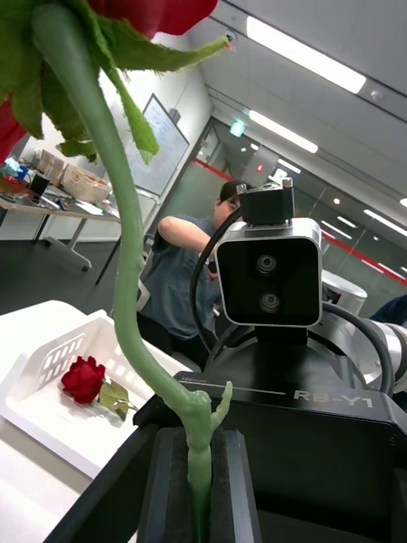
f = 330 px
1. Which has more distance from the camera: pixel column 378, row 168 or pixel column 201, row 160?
pixel column 201, row 160
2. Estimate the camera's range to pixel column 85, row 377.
approx. 0.59 m
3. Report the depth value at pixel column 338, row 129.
approx. 3.93 m
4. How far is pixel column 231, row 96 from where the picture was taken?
approx. 4.82 m
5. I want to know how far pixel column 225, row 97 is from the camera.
approx. 5.01 m
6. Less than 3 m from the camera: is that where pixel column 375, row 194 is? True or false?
false
